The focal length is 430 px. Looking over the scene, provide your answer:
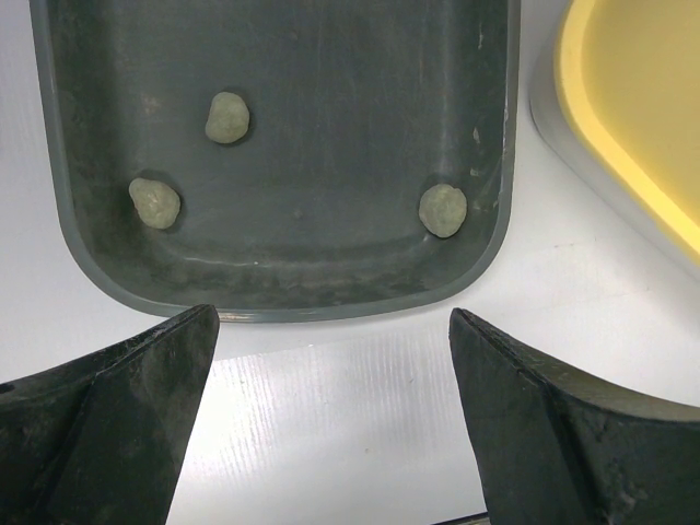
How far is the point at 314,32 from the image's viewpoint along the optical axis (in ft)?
0.954

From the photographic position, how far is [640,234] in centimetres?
34.7

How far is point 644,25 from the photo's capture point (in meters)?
0.216

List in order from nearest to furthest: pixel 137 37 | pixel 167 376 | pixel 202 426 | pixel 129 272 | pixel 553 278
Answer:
pixel 167 376, pixel 129 272, pixel 137 37, pixel 202 426, pixel 553 278

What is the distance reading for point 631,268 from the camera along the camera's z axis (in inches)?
13.77

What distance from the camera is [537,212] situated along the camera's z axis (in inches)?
13.05

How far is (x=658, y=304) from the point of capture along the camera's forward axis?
358 mm

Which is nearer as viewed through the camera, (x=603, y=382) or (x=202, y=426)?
(x=603, y=382)

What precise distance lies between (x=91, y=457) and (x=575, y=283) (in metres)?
0.361

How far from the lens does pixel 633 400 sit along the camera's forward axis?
0.082 meters

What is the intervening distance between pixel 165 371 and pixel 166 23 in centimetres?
27.0

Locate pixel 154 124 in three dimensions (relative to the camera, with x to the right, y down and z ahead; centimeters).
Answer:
(-12.9, -9.4, 28.3)

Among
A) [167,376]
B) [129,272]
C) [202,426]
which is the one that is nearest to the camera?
[167,376]

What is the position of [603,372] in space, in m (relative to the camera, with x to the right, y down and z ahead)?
(0.215, 0.090, 0.358)

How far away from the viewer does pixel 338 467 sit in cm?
33.4

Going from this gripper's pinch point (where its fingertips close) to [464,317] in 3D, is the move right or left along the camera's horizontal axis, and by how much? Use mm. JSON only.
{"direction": "right", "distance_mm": 37}

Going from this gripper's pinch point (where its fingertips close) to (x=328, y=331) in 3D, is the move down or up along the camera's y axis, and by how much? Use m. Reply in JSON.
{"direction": "down", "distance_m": 0.031}

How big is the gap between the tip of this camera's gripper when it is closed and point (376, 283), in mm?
142

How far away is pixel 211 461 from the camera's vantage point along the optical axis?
0.318 meters

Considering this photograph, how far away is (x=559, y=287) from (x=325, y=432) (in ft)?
0.716

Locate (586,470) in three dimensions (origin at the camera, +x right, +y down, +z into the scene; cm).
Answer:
(4.6, 4.0, 8.1)

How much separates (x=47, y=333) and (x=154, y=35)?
21.2cm

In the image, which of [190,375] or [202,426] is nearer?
[190,375]

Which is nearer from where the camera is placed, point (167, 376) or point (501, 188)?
point (167, 376)

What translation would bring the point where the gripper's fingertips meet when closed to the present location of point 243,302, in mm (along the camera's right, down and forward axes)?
(-65, 4, 109)
